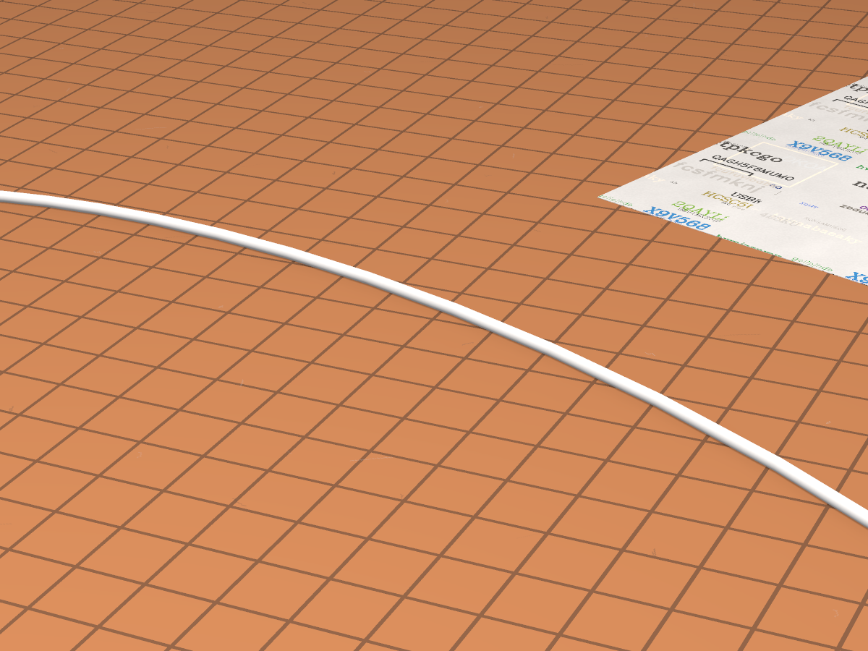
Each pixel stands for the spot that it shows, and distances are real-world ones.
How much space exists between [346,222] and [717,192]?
0.139 m

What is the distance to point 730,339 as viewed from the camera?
686 mm

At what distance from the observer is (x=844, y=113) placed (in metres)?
0.867

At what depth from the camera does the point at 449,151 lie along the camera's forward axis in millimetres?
842

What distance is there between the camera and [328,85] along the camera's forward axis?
916mm

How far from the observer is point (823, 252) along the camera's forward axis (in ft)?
2.441

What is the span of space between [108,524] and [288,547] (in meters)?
0.052

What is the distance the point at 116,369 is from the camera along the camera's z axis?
0.678m

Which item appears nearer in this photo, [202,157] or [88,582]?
[88,582]

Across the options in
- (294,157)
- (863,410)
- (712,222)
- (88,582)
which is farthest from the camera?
(294,157)

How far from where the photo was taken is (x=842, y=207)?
78.0 centimetres

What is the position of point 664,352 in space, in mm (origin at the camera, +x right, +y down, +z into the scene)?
(73, 9, 678)

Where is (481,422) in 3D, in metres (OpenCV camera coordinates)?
(0.014, 0.029, 0.640)

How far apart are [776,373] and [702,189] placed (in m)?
0.151

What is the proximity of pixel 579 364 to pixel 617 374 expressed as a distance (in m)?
0.014

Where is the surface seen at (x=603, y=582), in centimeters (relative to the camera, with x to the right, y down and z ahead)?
(4.4, 6.7, 55.9)

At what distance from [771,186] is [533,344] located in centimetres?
16.4

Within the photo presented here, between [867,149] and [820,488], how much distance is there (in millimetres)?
272

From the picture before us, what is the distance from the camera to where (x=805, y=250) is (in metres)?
0.746

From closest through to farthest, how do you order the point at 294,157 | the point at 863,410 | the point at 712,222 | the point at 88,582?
the point at 88,582
the point at 863,410
the point at 712,222
the point at 294,157

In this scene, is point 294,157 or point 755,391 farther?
point 294,157

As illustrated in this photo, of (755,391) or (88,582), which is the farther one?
(755,391)

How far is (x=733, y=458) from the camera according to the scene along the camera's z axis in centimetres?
61.6
